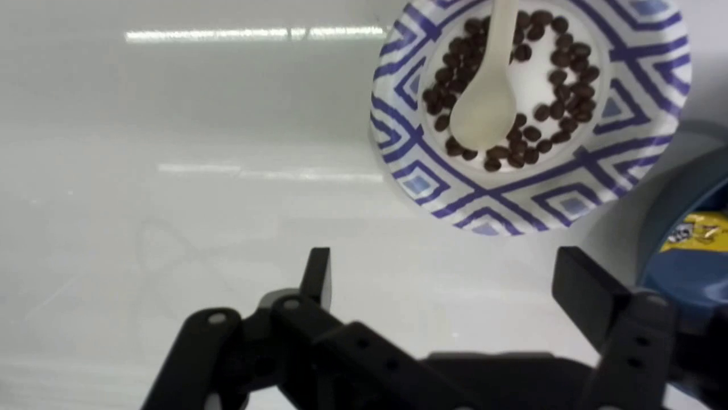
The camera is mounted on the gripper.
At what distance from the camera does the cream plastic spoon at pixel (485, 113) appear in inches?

9.3 in.

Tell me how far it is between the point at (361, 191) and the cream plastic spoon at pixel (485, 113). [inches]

3.7 in.

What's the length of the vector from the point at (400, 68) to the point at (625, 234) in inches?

7.2 in.

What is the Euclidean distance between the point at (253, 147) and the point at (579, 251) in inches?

8.1 in.

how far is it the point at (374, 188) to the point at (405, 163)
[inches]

2.1 in.

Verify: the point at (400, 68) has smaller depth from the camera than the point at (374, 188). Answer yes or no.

Yes.

